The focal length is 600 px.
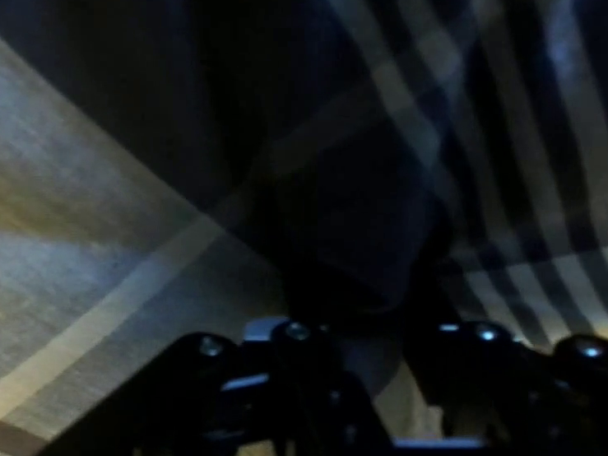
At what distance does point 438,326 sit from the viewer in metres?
0.141

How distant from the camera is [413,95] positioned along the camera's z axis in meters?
0.138

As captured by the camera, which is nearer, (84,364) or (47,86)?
(47,86)

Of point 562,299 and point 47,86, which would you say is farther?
point 562,299

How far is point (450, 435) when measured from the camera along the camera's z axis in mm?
131

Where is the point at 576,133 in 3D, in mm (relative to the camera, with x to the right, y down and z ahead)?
(62, -21, 146)

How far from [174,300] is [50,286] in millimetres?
32

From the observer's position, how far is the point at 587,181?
0.496ft

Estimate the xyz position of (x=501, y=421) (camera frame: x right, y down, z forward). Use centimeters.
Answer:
(3.1, 3.1, 9.8)

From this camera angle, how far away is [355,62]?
0.134m

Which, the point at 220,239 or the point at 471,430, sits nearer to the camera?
the point at 471,430

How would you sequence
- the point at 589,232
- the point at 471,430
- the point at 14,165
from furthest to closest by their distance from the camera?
the point at 589,232 > the point at 14,165 > the point at 471,430

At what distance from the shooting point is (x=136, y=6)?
0.417ft

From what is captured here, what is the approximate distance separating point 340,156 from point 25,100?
73 millimetres

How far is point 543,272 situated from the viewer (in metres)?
0.161

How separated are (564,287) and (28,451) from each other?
0.157 meters

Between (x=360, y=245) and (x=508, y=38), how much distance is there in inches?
2.18

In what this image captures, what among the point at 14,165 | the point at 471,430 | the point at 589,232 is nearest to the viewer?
the point at 471,430

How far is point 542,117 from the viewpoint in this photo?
14.5 cm

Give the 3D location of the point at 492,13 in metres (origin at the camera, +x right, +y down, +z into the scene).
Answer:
(0.039, -0.045, 0.134)

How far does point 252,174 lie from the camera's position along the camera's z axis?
0.148 meters

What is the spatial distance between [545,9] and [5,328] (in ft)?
0.490

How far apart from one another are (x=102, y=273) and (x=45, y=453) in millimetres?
70
